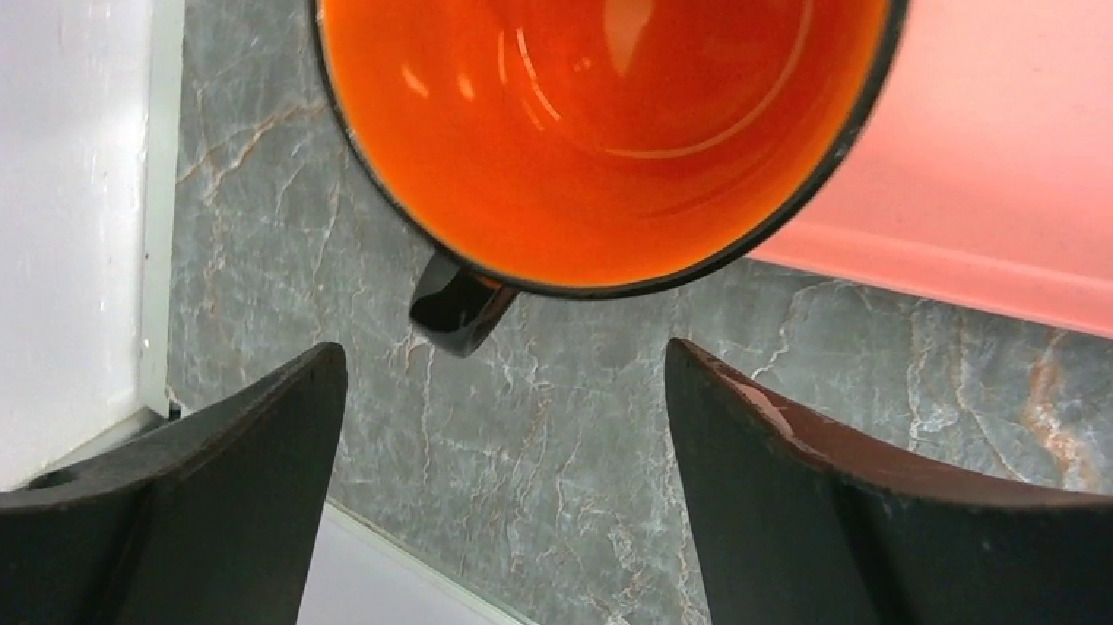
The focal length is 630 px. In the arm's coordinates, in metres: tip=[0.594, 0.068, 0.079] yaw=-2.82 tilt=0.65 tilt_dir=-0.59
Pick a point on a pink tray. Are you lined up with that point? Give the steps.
Pink tray: at (963, 215)
Spot straight below the gripper: (583, 271)
Gap right in the picture ≈ 0.095 m
Gap up in the picture ≈ 0.029 m
Picture right, in the arm's axes = (cos(yaw), sin(yaw)) = (cos(-2.82), sin(-2.82)) = (-0.949, -0.316)
Picture up, in the arm's axes = (-sin(yaw), cos(yaw)) = (0.316, -0.949)
Move = gap right × picture right + gap up × picture up = 0.095 × (-0.949, -0.316) + 0.029 × (0.316, -0.949) = (-0.081, -0.058) m
Target = tip + move = (0.594, 0.068) + (-0.081, -0.058) = (0.513, 0.010) m
Length of the move = √((-0.081)² + (-0.058)²) = 0.100 m
Lined up (within 0.02 m)? 0.100 ≥ 0.02, so no
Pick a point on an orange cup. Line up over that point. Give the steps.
Orange cup: at (602, 81)
Spot straight below the gripper: (583, 271)
Gap right in the picture ≈ 0.005 m
Gap up in the picture ≈ 0.059 m
Picture right, in the arm's axes = (cos(yaw), sin(yaw)) = (cos(-2.82), sin(-2.82)) = (-0.949, -0.316)
Picture up, in the arm's axes = (-sin(yaw), cos(yaw)) = (0.316, -0.949)
Move = gap right × picture right + gap up × picture up = 0.005 × (-0.949, -0.316) + 0.059 × (0.316, -0.949) = (0.014, -0.058) m
Target = tip + move = (0.594, 0.068) + (0.014, -0.058) = (0.608, 0.010) m
Length of the move = √(0.014² + (-0.058)²) = 0.060 m
Lined up to begin with (within 0.02 m)? 0.060 ≥ 0.02, so no
